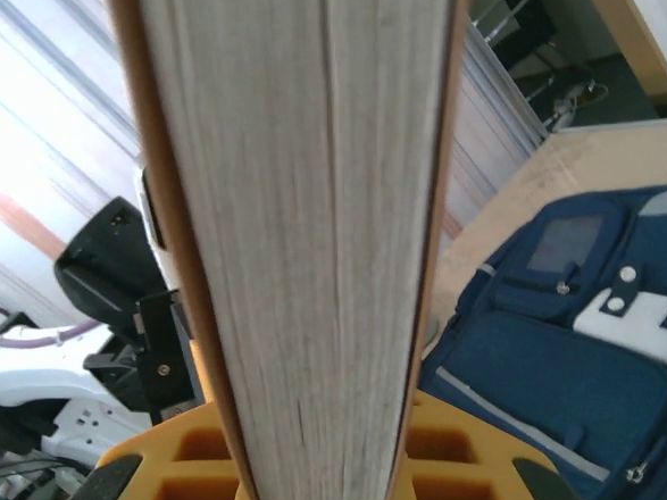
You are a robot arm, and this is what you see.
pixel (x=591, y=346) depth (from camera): 41 centimeters
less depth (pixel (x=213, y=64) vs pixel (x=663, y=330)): Pixel (x=213, y=64)
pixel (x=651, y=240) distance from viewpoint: 44 centimeters
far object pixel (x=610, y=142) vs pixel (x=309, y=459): Pixel (x=610, y=142)
